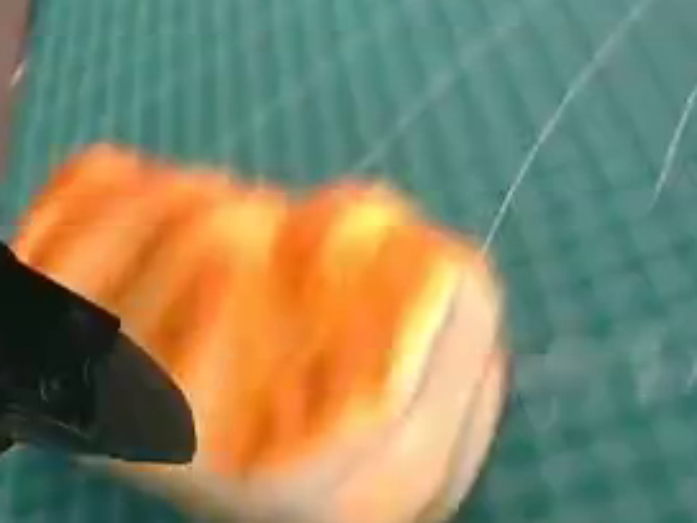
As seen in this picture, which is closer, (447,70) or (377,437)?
(377,437)

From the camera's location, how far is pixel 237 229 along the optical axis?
0.178m

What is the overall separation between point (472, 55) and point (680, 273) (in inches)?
3.31

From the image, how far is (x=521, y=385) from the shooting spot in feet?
0.633

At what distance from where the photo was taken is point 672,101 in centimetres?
21.8

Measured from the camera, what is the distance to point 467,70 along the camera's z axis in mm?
248

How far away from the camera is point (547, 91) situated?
0.769 ft

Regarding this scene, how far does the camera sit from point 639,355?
18.8 cm

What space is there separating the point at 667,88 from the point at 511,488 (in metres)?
0.094

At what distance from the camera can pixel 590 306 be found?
197 mm

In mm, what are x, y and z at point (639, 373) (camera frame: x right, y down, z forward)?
(50, 19, 186)

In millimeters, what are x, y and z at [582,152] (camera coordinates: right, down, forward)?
(49, -24, 220)

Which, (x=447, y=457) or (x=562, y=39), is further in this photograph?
(x=562, y=39)

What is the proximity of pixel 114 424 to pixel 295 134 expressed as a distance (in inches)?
6.37

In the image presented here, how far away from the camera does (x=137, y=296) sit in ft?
0.585

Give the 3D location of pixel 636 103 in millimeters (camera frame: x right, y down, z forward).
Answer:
(61, -34, 221)

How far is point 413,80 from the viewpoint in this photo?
0.255 m

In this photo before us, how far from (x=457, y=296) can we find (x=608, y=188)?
0.201ft

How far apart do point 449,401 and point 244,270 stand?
4.0 cm

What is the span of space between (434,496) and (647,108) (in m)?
0.099

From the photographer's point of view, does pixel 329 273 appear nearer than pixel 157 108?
Yes
